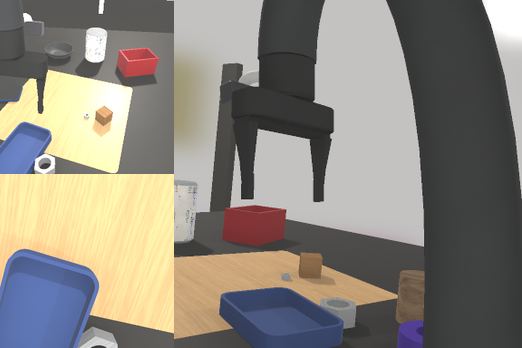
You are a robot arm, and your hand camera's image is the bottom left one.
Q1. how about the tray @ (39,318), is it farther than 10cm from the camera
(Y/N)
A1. Y

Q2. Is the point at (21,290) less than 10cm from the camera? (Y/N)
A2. N

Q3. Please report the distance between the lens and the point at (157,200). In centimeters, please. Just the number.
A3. 23.0

